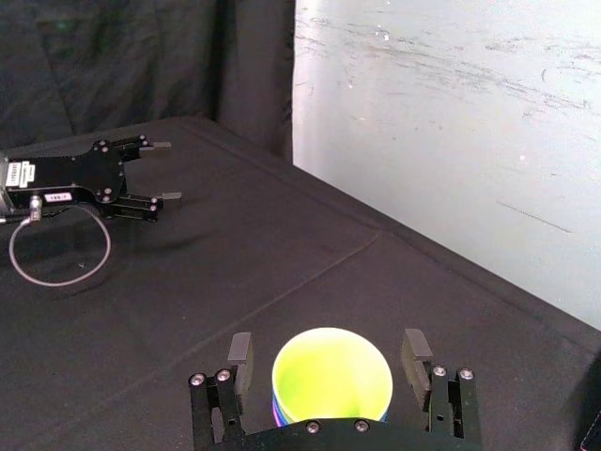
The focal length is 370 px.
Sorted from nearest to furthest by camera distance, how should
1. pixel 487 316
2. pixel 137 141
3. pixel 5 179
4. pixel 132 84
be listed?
pixel 5 179 < pixel 487 316 < pixel 137 141 < pixel 132 84

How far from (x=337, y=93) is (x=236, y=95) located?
9.36 inches

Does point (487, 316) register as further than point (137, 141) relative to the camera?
No

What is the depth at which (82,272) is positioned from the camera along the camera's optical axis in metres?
0.401

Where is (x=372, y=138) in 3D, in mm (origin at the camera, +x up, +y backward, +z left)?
(209, -832, -153)

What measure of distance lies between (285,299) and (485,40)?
52.3cm

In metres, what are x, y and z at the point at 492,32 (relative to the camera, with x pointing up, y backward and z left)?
(0.310, -0.570, -0.293)

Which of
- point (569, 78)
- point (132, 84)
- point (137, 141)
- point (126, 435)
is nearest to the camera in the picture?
point (126, 435)

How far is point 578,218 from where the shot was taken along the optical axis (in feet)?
1.847

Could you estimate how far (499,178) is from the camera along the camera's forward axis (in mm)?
637

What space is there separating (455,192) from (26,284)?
68.4 centimetres

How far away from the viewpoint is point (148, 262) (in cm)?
42.1

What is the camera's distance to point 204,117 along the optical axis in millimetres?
862

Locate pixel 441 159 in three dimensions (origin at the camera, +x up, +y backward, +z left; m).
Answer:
(0.139, -0.712, -0.266)

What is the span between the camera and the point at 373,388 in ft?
0.689

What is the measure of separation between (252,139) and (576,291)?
72.2cm

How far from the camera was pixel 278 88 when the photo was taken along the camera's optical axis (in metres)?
0.846

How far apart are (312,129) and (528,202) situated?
55.6 centimetres

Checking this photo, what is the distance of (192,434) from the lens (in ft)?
0.877

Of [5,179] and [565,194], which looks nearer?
[5,179]

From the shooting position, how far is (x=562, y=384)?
12.24 inches

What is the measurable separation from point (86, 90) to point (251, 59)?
13.37 inches

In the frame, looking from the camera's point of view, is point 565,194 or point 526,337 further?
point 565,194
